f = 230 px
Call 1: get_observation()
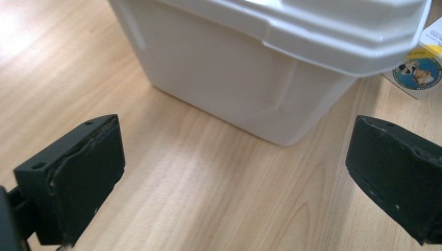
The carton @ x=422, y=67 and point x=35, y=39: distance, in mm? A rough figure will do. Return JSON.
{"result_mm": 408}
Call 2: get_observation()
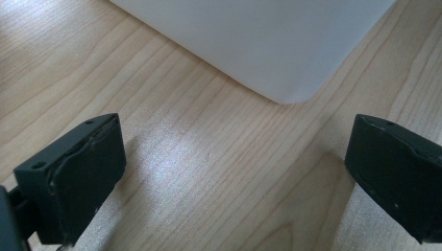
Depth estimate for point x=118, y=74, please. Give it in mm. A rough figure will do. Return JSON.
{"result_mm": 116}
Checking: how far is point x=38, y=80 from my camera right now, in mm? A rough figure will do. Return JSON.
{"result_mm": 114}
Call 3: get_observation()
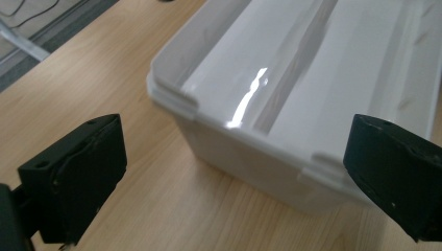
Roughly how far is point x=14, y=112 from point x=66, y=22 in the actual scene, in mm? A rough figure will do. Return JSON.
{"result_mm": 1462}
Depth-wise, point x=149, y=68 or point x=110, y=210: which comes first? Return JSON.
{"result": "point x=110, y=210"}
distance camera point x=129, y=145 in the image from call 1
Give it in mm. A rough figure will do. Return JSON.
{"result_mm": 206}
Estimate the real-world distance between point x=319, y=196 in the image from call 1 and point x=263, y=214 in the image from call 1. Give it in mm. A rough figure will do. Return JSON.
{"result_mm": 50}
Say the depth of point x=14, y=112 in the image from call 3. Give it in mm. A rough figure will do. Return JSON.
{"result_mm": 329}
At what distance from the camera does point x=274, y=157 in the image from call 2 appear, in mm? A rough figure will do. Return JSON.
{"result_mm": 101}
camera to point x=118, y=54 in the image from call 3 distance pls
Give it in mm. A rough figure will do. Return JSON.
{"result_mm": 375}
